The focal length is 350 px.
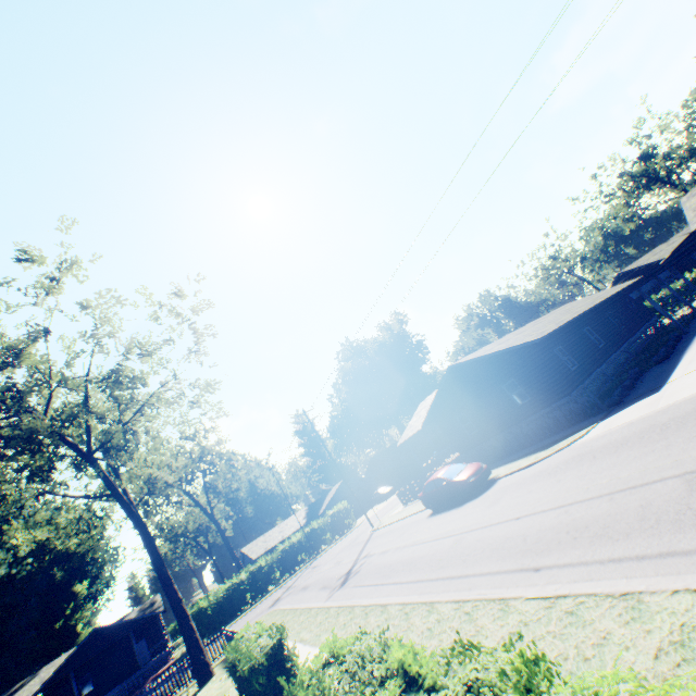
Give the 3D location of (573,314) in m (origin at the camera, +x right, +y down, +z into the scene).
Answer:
(15.37, -2.26, 23.70)

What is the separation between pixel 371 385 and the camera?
7869 centimetres

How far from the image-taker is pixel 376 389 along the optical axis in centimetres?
7806

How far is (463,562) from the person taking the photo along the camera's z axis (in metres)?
10.5

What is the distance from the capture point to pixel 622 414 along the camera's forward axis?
45.2 feet

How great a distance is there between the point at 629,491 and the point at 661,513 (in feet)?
5.48

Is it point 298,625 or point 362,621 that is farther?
point 298,625

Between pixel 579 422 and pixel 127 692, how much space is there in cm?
4534

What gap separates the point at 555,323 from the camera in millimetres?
23125

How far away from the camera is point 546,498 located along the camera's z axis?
10.9 m

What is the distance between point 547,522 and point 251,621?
25.5 metres

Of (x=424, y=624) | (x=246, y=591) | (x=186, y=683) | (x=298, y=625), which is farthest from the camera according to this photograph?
(x=246, y=591)

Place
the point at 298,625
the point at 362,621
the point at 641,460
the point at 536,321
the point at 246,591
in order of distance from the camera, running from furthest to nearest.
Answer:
the point at 246,591 → the point at 536,321 → the point at 298,625 → the point at 362,621 → the point at 641,460

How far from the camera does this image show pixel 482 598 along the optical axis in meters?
7.64

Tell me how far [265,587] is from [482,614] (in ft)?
120

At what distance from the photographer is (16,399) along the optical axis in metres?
16.1

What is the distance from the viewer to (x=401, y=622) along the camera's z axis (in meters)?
9.11

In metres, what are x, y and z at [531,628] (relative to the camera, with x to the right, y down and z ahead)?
(3.05, 4.66, 5.79)

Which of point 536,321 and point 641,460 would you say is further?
point 536,321

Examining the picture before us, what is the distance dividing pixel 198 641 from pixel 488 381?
72.5 ft

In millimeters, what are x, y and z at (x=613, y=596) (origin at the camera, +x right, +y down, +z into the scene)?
(4026, 3763, 5270)

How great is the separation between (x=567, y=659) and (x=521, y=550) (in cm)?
436

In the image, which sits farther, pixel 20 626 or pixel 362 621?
pixel 20 626
